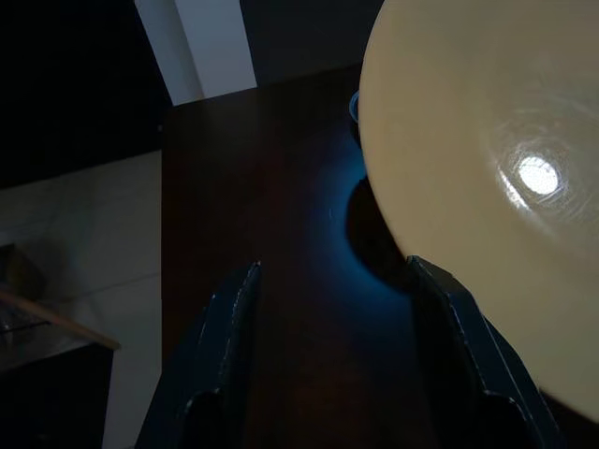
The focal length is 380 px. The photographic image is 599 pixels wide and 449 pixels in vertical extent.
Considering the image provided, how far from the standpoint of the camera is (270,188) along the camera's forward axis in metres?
0.40

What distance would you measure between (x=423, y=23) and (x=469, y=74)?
27 millimetres

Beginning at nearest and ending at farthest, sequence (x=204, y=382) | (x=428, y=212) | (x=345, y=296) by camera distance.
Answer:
(x=204, y=382) < (x=428, y=212) < (x=345, y=296)

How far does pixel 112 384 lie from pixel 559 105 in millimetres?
1007

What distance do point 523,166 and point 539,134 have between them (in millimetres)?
16

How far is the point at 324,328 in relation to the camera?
27.4cm

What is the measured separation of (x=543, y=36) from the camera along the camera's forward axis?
148 millimetres

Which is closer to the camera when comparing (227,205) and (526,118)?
(526,118)

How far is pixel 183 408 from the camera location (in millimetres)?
63

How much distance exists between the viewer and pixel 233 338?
0.253 feet

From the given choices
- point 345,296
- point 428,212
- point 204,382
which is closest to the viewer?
point 204,382

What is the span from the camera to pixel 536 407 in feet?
0.21

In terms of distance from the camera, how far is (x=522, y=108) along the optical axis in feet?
0.49

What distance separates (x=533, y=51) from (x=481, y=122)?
35 mm

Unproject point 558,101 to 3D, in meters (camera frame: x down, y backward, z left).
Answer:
(-0.048, -0.148, -0.101)

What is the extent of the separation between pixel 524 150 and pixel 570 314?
0.06m

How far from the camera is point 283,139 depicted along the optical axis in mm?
472

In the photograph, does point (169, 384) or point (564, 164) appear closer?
point (169, 384)

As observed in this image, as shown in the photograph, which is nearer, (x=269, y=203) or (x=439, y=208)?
(x=439, y=208)

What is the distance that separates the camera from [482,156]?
146 mm

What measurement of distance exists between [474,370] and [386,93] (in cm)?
11.0

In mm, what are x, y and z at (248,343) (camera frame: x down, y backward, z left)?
(28, -88, 12)

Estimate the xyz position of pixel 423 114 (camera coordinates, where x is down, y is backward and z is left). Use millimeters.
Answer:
(-43, -149, -48)
